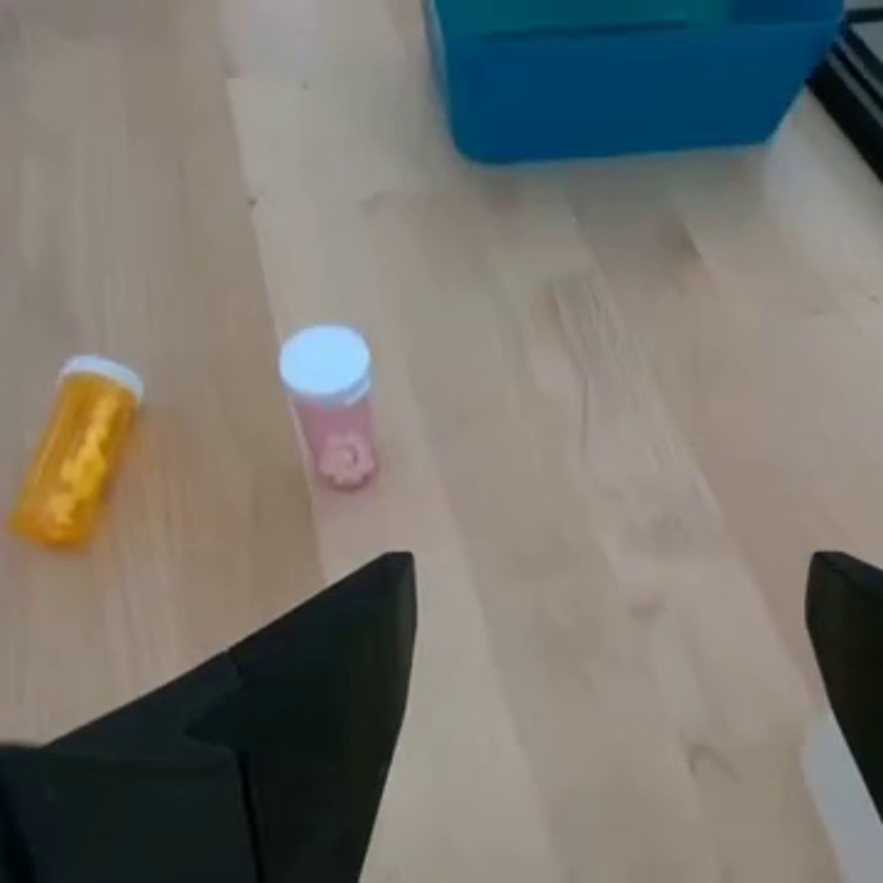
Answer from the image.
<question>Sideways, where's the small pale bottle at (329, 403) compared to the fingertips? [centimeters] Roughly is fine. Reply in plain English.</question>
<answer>The left/right displacement of the small pale bottle at (329, 403) relative to the tool tip is 7 centimeters left.</answer>
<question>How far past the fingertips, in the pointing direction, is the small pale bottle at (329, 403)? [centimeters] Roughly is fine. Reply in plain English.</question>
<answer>The along-axis distance from the fingertips to the small pale bottle at (329, 403) works out to 12 centimeters.</answer>
